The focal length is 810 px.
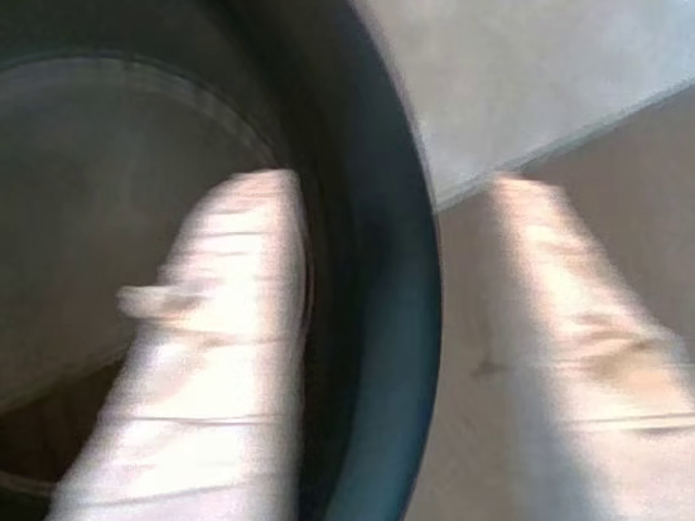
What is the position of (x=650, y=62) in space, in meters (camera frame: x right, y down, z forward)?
(0.188, -0.124, 0.509)

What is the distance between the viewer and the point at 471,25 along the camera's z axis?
1.624ft

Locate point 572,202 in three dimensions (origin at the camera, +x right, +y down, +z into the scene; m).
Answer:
(0.136, -0.036, 0.499)

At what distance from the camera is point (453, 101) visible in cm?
48.8

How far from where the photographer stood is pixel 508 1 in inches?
19.70

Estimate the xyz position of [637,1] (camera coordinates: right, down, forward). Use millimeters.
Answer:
(181, -162, 511)

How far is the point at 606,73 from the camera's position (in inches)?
19.84

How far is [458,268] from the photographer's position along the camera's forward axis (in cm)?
47.8

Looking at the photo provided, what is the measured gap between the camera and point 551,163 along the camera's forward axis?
1.634 ft

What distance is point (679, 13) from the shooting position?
51.4 cm

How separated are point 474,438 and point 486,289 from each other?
88 millimetres

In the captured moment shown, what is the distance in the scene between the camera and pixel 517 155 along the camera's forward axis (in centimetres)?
49.2

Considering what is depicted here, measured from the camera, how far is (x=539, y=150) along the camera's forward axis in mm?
495
